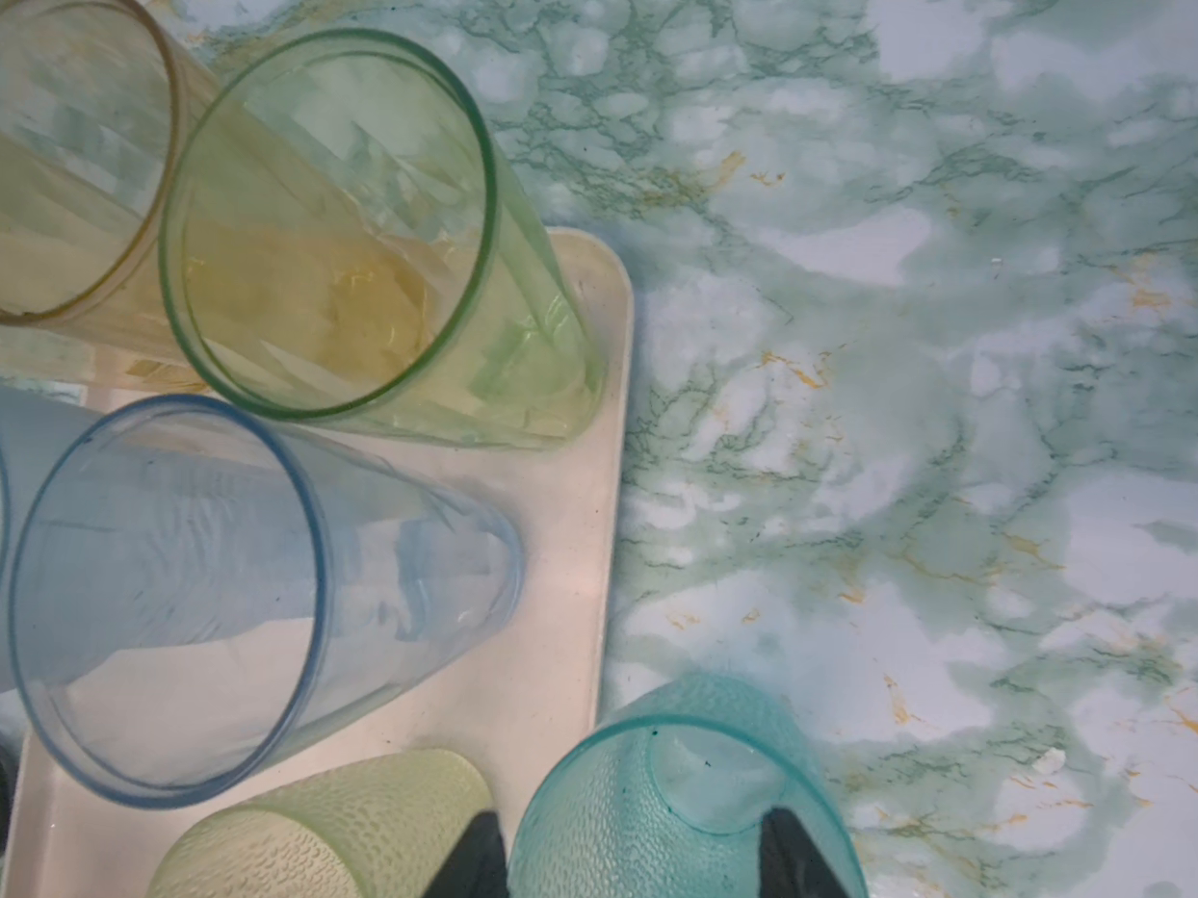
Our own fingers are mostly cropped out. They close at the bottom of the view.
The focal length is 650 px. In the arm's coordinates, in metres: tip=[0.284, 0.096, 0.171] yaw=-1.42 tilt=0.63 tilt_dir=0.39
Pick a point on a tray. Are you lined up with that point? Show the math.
Tray: at (510, 703)
Where the gripper would land, going straight down: (687, 682)
Error right in the image ≈ -0.072 m
Error up in the image ≈ -0.010 m
Image right, in the arm's axes = (cos(yaw), sin(yaw)) = (cos(-1.42), sin(-1.42)) = (0.150, -0.989)
Image up, in the arm's axes = (-sin(yaw), cos(yaw)) = (0.989, 0.150)
Move = error right × image right + error up × image up = -0.072 × (0.150, -0.989) + (-0.010) × (0.989, 0.150) = (-0.021, 0.070) m
New position = tip + move = (0.284, 0.096) + (-0.021, 0.070) = (0.263, 0.166) m
Distance to move = √((-0.021)² + 0.070²) = 0.073 m
Lined up (within 0.02 m)? 0.073 ≥ 0.02, so no
